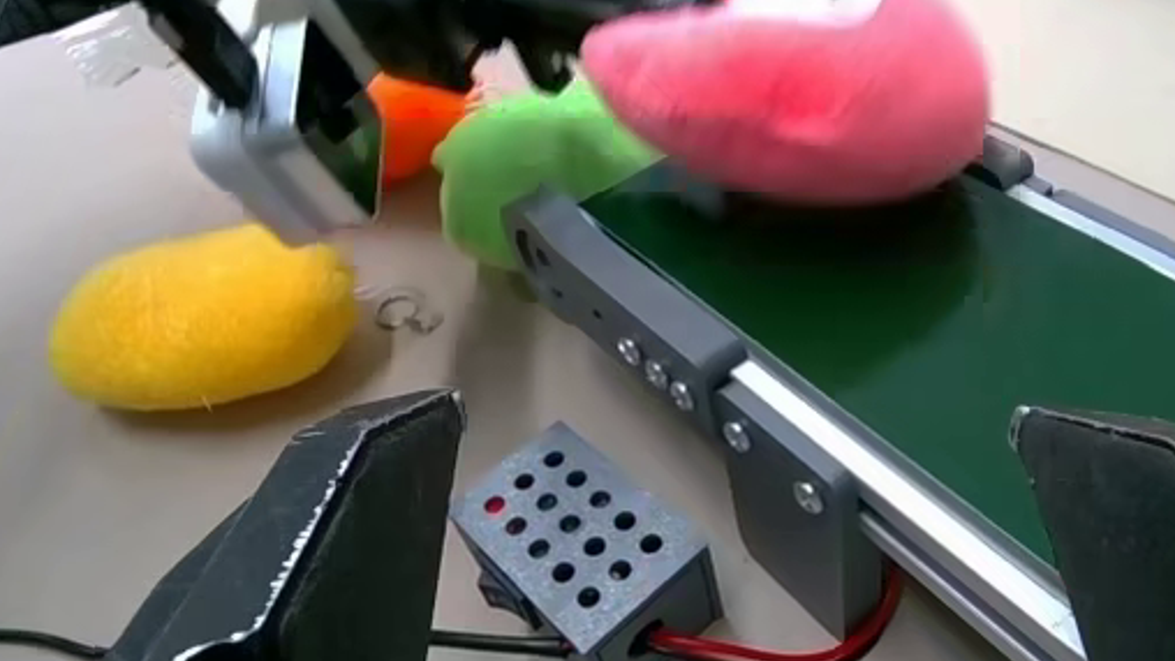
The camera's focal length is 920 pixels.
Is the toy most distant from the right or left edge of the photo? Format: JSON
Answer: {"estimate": "right"}
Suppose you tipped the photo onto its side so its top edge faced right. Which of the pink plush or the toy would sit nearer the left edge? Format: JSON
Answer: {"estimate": "the toy"}
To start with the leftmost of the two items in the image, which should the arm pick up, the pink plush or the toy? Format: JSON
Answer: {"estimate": "the toy"}
